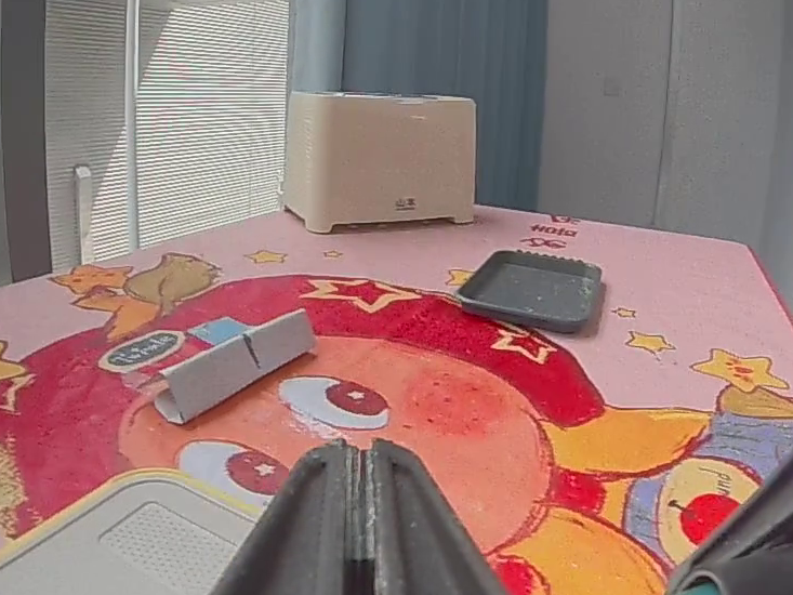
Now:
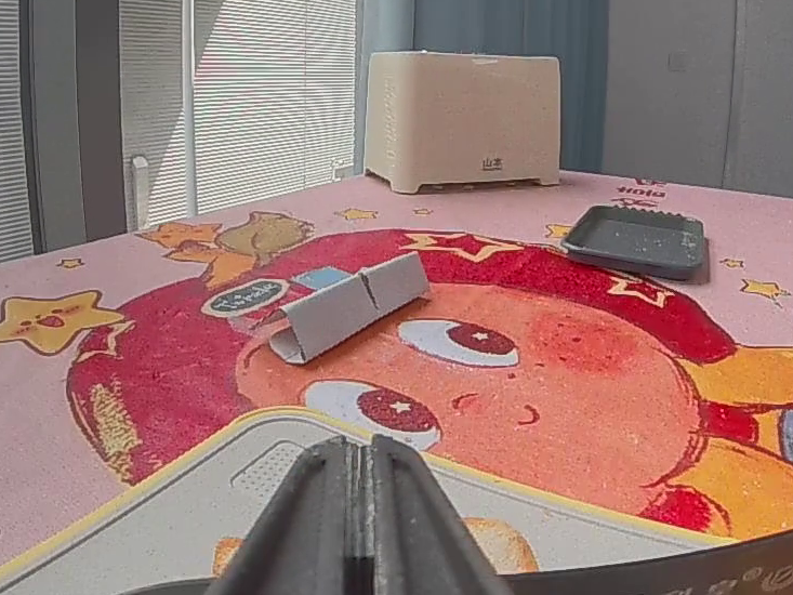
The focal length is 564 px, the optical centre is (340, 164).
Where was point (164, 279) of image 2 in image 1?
[69, 329]
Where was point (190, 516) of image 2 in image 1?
[59, 571]
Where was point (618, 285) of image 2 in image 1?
[504, 338]
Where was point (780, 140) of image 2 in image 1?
[712, 164]
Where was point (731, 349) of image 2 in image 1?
[599, 411]
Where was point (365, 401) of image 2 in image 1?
[233, 463]
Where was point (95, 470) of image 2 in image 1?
out of view
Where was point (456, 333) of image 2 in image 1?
[333, 392]
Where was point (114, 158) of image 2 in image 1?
[39, 181]
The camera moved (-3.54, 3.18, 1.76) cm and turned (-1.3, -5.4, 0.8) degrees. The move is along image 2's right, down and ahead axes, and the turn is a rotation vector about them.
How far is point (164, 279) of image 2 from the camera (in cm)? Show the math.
Match in image 1: (69, 329)
Lens distortion: too large to triangulate
Estimated depth ≈ 36.2 cm
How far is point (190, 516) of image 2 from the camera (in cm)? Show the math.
Match in image 1: (59, 571)
Lens distortion: too large to triangulate
Estimated depth ≈ 15.5 cm
